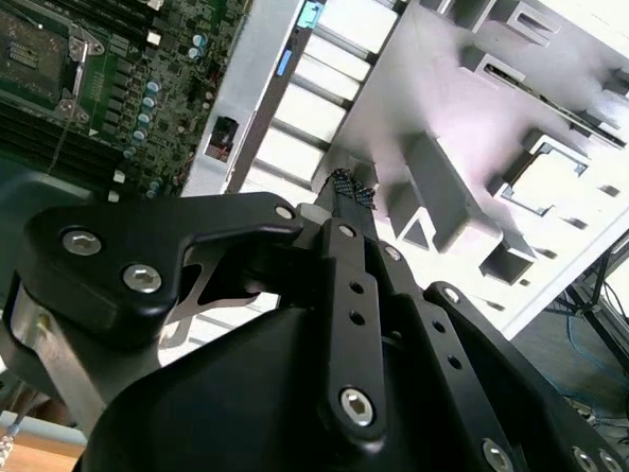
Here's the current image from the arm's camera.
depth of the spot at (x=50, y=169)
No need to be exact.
34 centimeters
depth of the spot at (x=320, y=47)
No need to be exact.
31 centimeters
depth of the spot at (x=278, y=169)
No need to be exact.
37 centimeters
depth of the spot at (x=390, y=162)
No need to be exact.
36 centimeters
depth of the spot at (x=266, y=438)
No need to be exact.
6 centimeters
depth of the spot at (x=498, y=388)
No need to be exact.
10 centimeters
